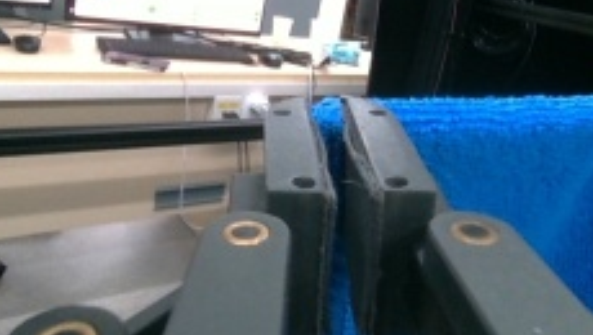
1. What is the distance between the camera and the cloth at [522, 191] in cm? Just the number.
17
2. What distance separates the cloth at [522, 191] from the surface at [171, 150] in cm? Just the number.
136
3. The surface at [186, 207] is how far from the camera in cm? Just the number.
157
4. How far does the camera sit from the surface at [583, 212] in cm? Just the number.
18
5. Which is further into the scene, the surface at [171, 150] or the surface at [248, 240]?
surface at [171, 150]
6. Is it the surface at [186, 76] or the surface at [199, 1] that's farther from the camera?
surface at [199, 1]
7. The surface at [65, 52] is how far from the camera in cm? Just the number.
136
